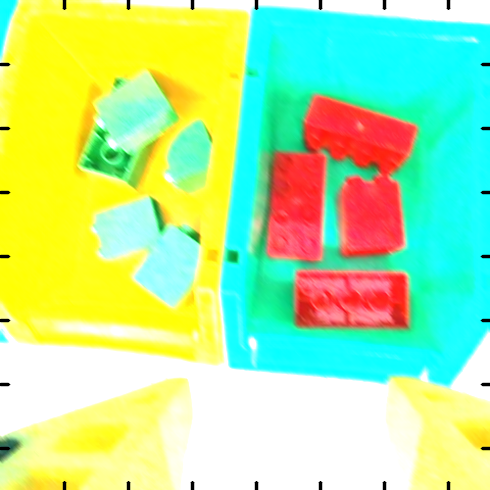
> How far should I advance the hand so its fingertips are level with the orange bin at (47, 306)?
about 0.118 metres
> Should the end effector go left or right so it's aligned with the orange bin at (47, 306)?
left
